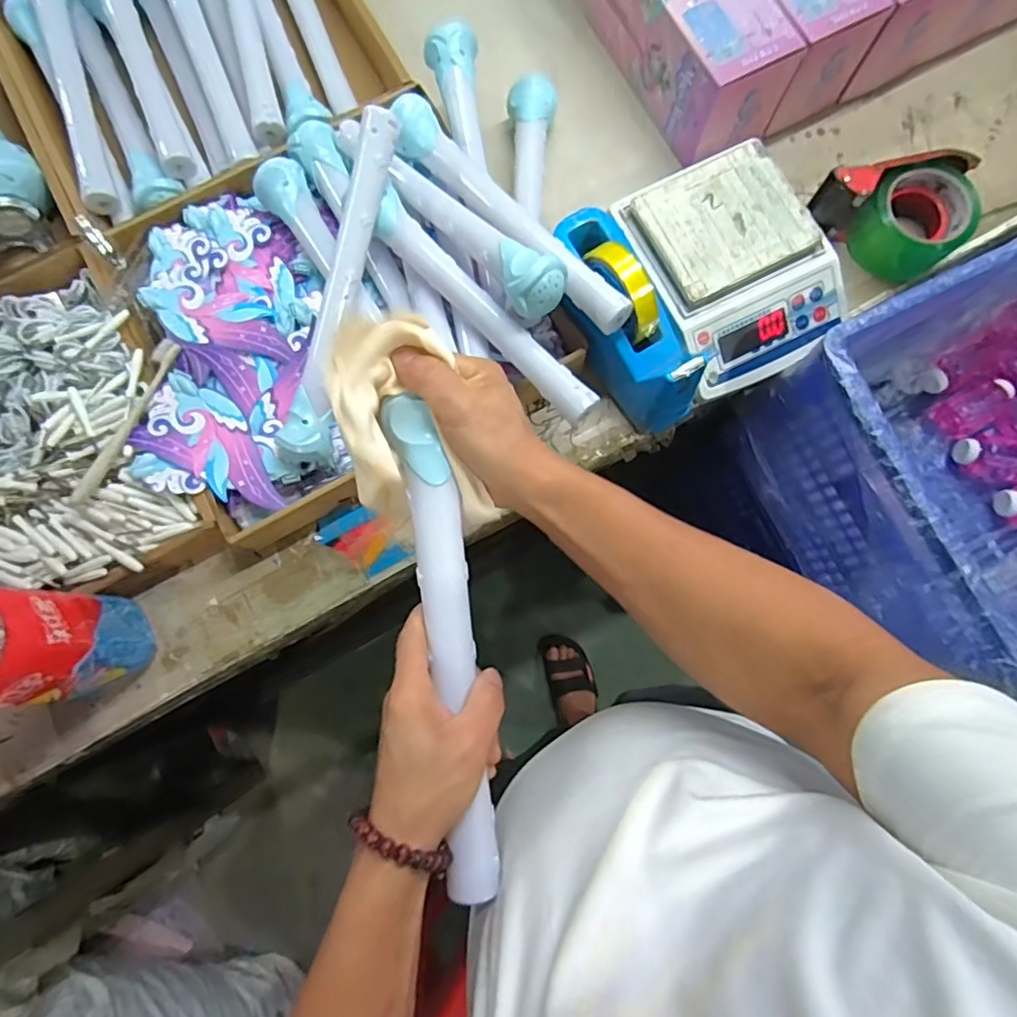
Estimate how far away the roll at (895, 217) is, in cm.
59.7
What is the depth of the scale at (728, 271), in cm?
58.0
